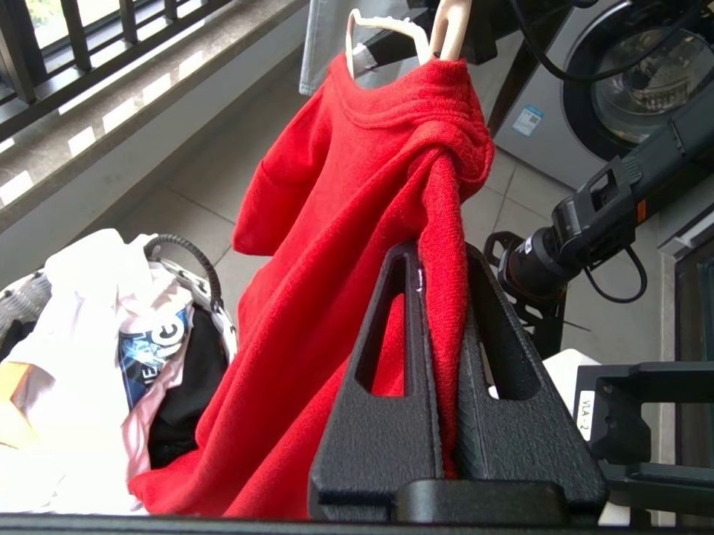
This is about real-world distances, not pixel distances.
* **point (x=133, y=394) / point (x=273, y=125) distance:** 40.8 inches
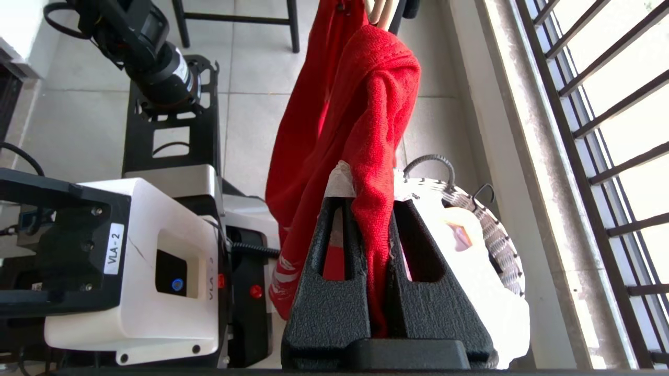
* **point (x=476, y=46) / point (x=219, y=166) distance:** 39.5 inches
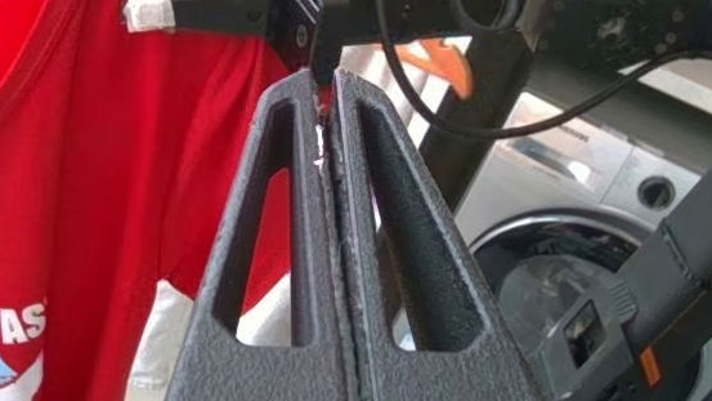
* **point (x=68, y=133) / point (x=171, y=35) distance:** 2.9 inches
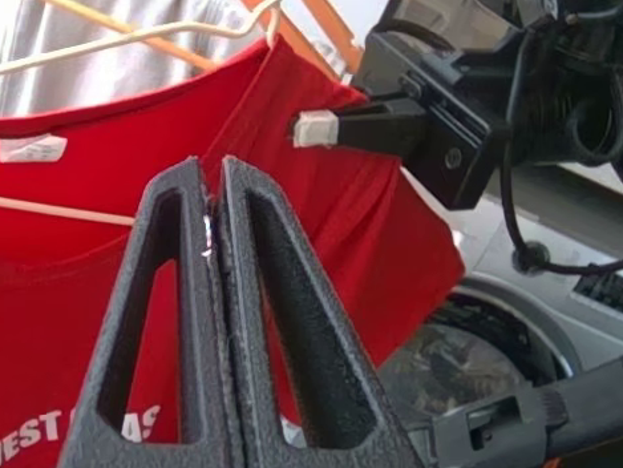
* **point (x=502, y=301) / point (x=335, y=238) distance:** 44.0 inches
